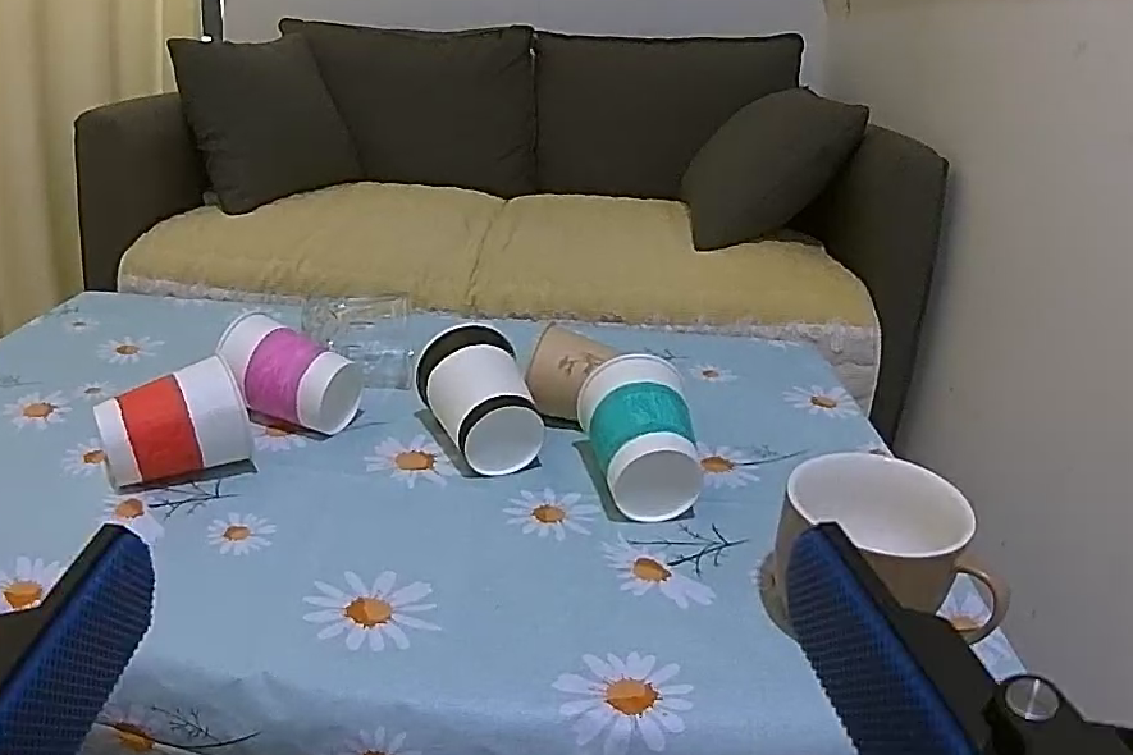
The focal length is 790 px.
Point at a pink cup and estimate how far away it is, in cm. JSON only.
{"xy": [291, 378], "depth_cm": 53.3}
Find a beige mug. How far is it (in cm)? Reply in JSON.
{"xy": [909, 522], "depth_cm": 34.0}
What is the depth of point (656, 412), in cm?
45.7
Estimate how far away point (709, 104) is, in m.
1.424
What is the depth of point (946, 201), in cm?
97.3
